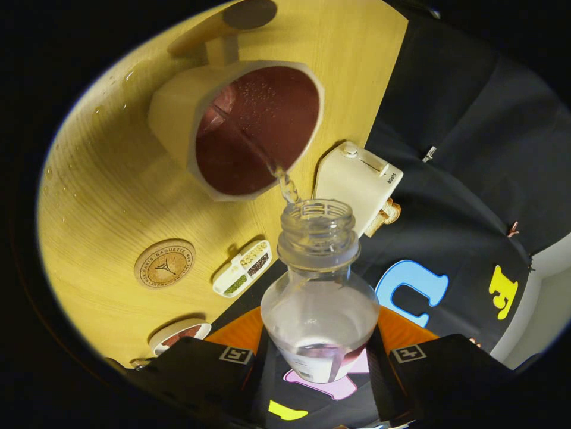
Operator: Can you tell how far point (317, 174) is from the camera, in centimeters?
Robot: 41.8 centimeters.
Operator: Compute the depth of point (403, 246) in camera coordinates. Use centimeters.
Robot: 64.7 centimeters.
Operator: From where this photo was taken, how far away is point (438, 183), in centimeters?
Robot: 78.6 centimeters.
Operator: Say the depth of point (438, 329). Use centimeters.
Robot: 45.7 centimeters.
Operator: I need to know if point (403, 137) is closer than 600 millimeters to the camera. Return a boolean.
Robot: False
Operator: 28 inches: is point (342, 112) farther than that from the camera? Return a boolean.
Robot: False
